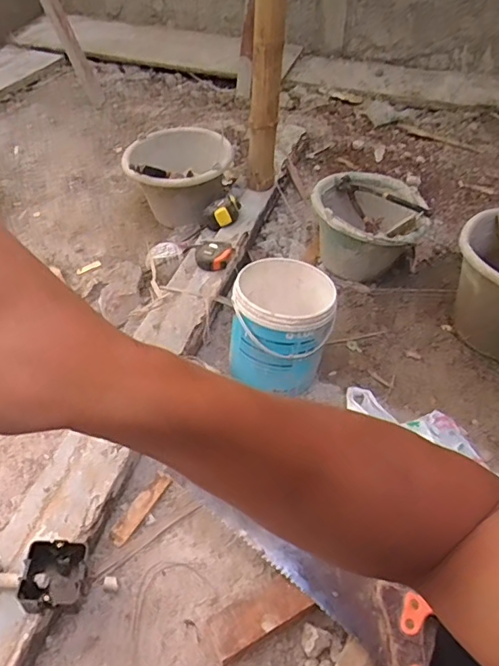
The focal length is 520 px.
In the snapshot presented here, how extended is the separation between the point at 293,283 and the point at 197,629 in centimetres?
59.1

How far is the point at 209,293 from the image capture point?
1029 mm

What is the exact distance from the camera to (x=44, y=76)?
2069 millimetres

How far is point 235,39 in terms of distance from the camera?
91.04 inches

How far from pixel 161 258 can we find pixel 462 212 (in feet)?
3.016

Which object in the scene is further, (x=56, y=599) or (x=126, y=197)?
(x=126, y=197)

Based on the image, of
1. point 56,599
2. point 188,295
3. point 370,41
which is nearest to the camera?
point 56,599

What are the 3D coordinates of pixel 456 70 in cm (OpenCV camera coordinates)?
(97.1, -123.1, 245.8)

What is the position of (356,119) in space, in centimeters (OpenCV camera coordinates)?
(40.6, -80.8, 198.1)

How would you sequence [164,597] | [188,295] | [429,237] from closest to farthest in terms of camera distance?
[164,597], [188,295], [429,237]

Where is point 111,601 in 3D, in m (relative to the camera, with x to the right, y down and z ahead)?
(-0.179, 0.348, 0.679)

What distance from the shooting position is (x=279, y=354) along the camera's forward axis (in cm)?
87.7

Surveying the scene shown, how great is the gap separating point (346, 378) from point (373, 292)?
0.829 feet

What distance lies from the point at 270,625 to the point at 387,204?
2.891 ft

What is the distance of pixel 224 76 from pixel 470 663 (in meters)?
2.222

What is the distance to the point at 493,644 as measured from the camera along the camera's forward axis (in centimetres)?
26.2

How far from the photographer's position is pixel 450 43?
242.2 centimetres

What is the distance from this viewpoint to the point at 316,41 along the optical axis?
7.739 feet

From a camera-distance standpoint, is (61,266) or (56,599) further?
(61,266)

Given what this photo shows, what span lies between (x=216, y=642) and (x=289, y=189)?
1099mm

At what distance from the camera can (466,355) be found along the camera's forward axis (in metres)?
1.009

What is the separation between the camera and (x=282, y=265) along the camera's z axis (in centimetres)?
97.6

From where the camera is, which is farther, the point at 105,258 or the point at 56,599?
the point at 105,258
